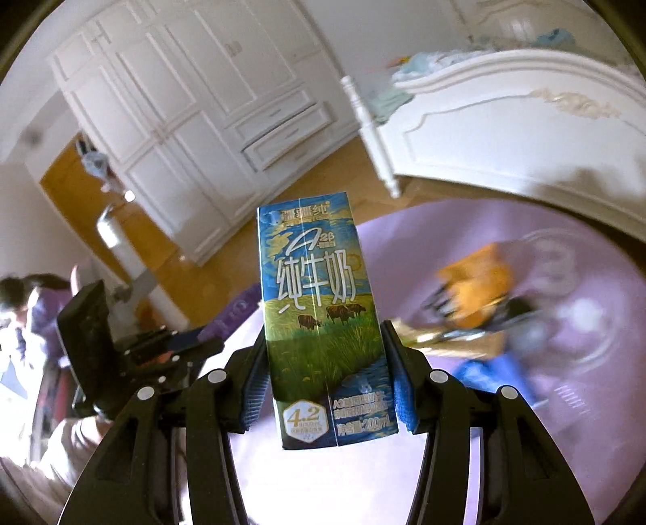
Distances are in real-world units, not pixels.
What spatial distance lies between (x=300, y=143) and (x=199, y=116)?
3.053ft

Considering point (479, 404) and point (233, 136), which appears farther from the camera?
point (233, 136)

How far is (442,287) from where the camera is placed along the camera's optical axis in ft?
0.734

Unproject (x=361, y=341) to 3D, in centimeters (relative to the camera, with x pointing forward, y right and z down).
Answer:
(9.5, 1.5, 2.8)

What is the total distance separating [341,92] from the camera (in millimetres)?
2070

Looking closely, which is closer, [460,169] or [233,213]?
[460,169]

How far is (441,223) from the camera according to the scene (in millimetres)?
272

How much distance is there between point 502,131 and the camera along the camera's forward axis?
604mm

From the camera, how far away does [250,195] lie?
6.421 feet

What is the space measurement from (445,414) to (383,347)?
0.138ft

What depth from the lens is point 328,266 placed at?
0.106 metres

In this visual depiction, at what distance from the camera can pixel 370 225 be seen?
12.87 inches

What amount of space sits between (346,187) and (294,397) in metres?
1.675

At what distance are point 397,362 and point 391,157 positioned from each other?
1.242 m

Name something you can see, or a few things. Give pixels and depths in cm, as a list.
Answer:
- milk carton (319, 319): 9.7 cm

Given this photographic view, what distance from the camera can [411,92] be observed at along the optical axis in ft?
2.419

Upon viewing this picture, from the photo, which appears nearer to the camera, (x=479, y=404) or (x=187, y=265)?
(x=479, y=404)

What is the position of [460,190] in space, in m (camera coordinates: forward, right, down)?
(1.108, 0.701, -0.402)
